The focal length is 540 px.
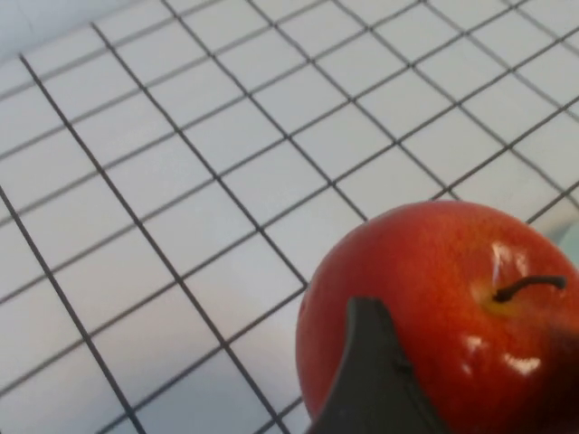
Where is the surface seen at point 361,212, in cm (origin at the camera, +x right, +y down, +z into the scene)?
(3.8, -0.6, 27.4)

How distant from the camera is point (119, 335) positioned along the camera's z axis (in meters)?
0.245

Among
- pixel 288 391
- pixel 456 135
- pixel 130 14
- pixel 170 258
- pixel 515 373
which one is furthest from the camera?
pixel 130 14

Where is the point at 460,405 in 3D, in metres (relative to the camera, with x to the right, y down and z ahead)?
(0.031, 0.032, 0.098)

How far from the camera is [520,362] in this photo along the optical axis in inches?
3.85

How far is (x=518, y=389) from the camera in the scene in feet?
0.317

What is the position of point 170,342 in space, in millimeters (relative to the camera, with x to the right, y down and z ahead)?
(-51, 52, 243)

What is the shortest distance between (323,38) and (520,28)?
0.401ft

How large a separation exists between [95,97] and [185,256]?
0.117 meters

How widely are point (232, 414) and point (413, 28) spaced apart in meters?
0.252

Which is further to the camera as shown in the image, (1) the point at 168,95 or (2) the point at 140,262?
(1) the point at 168,95

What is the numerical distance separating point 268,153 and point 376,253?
183 mm

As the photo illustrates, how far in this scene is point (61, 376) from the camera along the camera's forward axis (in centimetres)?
23.7

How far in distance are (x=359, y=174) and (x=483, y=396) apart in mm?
198

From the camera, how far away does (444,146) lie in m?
0.295

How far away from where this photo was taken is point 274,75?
321 mm

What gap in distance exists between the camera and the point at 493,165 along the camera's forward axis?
28.9 centimetres

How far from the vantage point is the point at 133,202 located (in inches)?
10.96

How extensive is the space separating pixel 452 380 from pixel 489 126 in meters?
0.234

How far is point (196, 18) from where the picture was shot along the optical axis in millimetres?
344

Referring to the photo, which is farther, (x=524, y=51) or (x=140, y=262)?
(x=524, y=51)

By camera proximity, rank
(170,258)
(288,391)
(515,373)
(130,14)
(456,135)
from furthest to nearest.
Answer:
(130,14)
(456,135)
(170,258)
(288,391)
(515,373)
